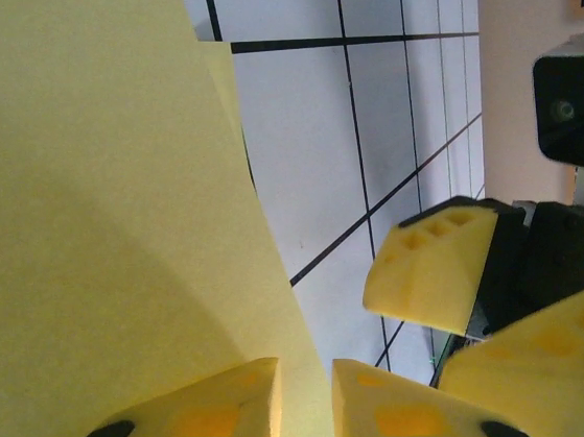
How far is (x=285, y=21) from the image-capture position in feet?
0.587

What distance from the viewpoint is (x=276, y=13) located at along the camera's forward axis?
0.568 ft

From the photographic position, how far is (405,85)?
11.99 inches

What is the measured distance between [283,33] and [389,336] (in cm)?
21.0

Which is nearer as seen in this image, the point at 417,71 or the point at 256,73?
the point at 256,73

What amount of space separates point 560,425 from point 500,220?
85 millimetres

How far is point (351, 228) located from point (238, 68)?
115 mm

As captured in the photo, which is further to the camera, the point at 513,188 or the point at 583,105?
the point at 513,188

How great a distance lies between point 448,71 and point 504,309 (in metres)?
0.298

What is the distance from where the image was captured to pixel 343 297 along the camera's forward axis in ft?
0.753

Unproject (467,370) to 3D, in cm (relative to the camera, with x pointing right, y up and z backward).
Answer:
(4.6, -4.0, -10.6)

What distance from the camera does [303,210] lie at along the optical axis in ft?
0.634

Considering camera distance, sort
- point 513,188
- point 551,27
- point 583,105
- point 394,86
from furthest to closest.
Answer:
point 513,188 → point 551,27 → point 394,86 → point 583,105

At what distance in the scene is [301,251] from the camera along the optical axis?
193 millimetres

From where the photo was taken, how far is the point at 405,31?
0.302 metres

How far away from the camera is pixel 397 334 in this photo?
11.98 inches

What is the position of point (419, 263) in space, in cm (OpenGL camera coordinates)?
(4.9, -1.7, -15.7)
